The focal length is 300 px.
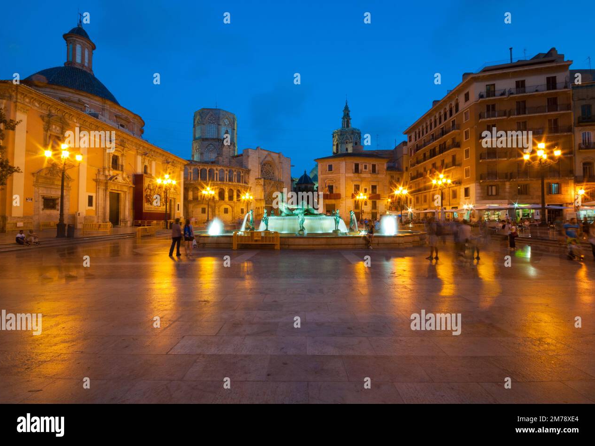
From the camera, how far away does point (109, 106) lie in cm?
3790

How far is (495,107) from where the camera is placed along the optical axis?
34.7m

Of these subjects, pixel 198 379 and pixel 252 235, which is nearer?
pixel 198 379

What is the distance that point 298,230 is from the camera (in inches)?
784

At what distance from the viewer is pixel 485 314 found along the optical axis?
15.5ft

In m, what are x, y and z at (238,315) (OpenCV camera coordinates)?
(-0.91, 1.43, 4.67)

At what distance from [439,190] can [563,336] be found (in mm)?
40817

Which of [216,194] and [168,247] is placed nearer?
[168,247]

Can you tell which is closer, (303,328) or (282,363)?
(282,363)

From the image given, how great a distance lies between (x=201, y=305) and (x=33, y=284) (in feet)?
15.2

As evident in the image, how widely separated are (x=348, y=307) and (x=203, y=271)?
16.5 feet

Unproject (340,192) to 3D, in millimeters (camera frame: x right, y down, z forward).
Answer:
(7247, -5108, 50524)

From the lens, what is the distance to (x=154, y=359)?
3185 mm

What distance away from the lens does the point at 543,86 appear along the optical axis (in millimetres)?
33099

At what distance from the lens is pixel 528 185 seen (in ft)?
111

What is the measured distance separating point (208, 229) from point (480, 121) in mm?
32620

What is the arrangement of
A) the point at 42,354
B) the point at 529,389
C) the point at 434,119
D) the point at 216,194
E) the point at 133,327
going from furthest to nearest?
the point at 216,194
the point at 434,119
the point at 133,327
the point at 42,354
the point at 529,389

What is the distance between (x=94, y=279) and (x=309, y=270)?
549 centimetres

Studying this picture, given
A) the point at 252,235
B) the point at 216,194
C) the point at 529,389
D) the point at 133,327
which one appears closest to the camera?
the point at 529,389

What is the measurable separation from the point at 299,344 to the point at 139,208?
38218 mm

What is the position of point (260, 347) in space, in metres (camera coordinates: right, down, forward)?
(-0.42, 1.44, 3.46)

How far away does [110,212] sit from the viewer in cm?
3340

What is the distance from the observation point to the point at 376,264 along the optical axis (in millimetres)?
9888
